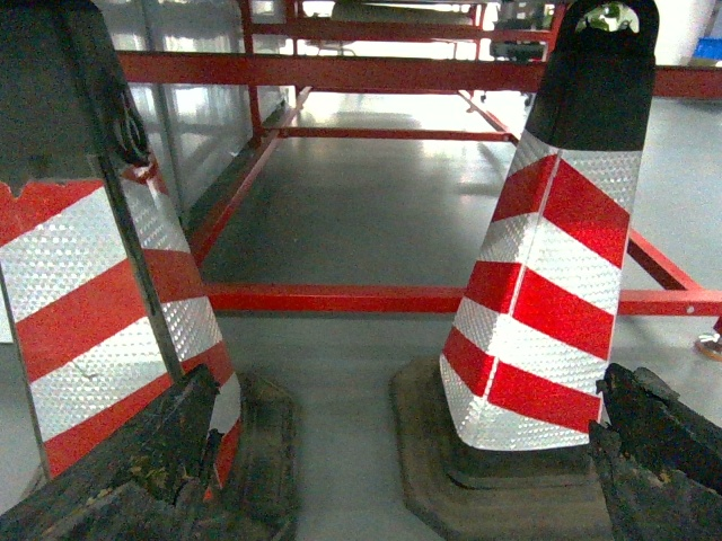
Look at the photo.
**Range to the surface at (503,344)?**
563 millimeters

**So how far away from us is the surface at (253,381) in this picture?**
788 millimeters

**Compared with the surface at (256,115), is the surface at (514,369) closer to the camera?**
Yes

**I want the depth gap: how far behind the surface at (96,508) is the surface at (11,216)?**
318 millimeters

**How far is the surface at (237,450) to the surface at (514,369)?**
405 millimeters

